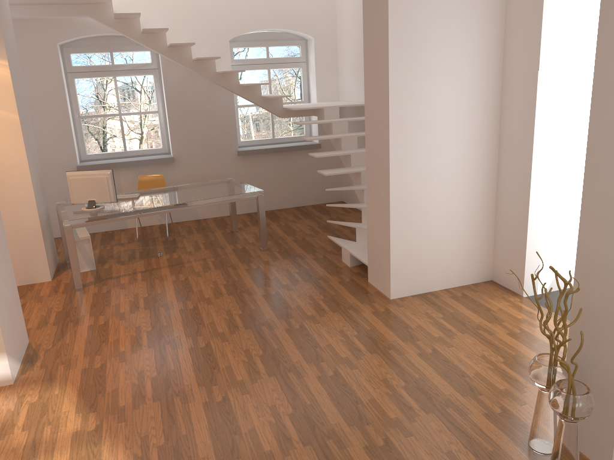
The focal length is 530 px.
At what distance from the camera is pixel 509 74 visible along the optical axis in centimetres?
465

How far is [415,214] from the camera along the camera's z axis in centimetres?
483

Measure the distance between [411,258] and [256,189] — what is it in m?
2.33

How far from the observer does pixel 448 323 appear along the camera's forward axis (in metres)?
4.44

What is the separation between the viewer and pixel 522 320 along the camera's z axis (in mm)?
4435

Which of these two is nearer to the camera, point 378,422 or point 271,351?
point 378,422

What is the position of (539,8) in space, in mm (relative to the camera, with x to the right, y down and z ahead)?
(1848, -1767, 4228)

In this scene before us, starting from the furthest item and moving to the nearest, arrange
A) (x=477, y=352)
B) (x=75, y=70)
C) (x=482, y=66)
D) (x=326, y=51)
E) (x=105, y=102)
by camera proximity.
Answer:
(x=105, y=102), (x=326, y=51), (x=75, y=70), (x=482, y=66), (x=477, y=352)

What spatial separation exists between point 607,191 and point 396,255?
8.11ft

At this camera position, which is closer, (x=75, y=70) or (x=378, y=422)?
(x=378, y=422)

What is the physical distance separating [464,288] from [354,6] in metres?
4.48

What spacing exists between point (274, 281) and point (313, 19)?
176 inches

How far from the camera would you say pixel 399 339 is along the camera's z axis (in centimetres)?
422

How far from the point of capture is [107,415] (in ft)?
11.3

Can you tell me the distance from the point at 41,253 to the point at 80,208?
63cm

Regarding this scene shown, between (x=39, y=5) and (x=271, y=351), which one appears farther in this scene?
(x=39, y=5)

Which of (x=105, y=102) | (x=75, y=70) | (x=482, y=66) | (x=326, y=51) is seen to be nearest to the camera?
(x=482, y=66)

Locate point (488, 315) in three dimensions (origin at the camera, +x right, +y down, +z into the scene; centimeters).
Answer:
(155, 73, 454)

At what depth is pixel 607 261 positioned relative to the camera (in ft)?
8.41

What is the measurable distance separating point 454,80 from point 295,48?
6.10m

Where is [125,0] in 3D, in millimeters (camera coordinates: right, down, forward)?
(-2440, -3086, 7154)

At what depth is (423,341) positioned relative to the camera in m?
4.18

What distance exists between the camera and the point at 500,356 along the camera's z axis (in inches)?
154
